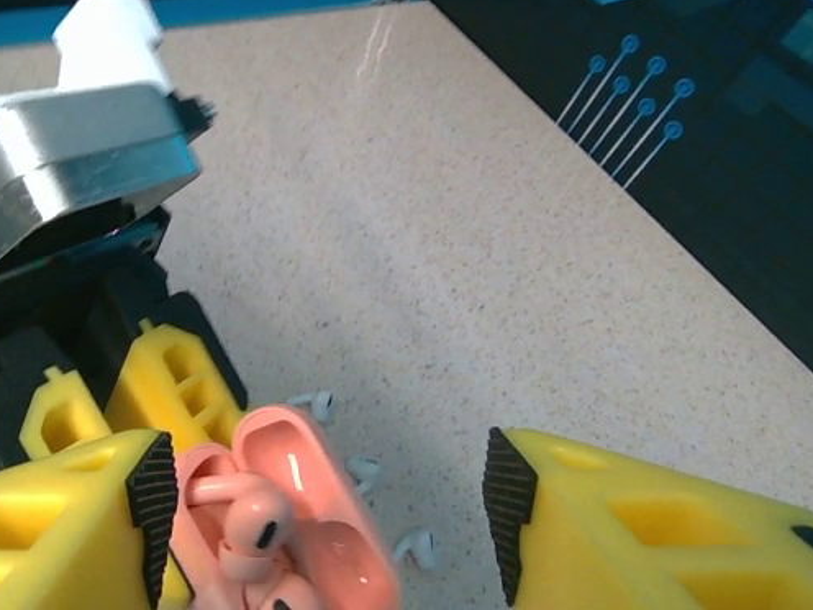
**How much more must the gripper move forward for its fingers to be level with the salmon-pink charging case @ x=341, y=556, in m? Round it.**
0.03 m.

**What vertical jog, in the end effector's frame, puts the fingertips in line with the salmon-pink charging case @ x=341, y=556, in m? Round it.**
You'd move 0.07 m down.

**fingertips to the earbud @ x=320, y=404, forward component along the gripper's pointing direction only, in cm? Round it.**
Close to 27 cm.

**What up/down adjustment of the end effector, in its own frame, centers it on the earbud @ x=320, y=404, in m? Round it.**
You'd move 0.24 m down.

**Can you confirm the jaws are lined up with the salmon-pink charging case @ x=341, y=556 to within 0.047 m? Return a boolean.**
false

